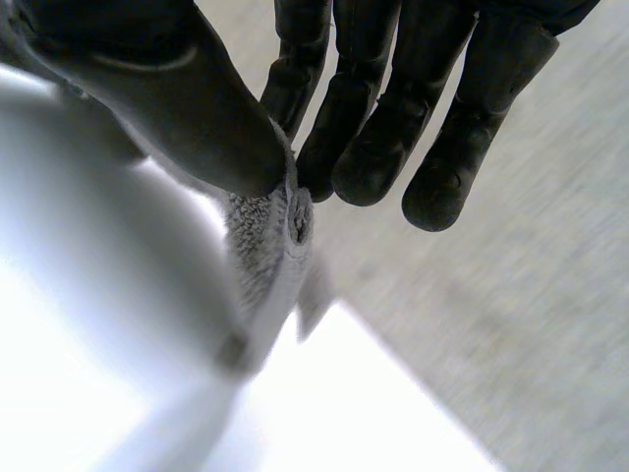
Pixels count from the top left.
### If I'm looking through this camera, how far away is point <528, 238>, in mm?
The depth is 541 millimetres.

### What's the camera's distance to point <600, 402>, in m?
That's 0.522 metres.

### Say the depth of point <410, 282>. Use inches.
Maybe 24.5 inches.

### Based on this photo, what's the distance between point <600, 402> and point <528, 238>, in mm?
approx 241 millimetres

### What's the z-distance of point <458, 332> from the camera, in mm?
It's roughly 596 millimetres from the lens.

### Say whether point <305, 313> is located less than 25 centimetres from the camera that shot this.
No

